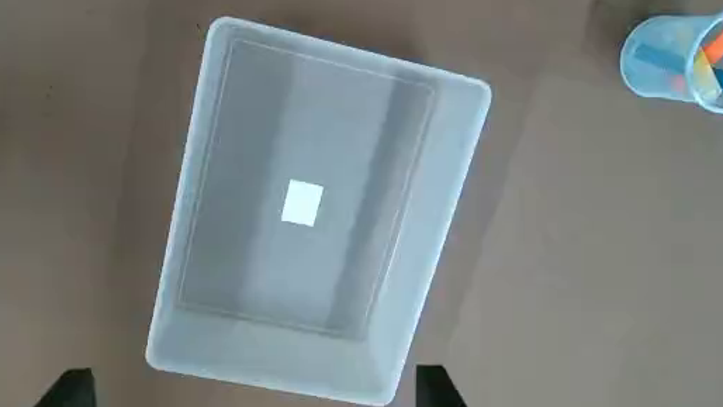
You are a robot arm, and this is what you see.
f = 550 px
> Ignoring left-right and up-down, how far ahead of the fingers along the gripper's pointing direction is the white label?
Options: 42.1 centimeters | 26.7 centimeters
42.1 centimeters
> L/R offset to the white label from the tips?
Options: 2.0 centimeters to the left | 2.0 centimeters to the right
2.0 centimeters to the right
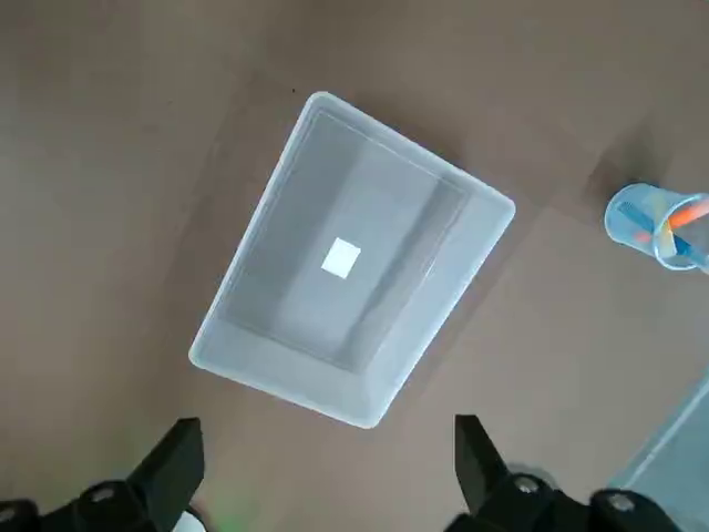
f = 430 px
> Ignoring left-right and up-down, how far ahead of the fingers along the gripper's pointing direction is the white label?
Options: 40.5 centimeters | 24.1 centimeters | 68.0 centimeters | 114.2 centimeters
40.5 centimeters
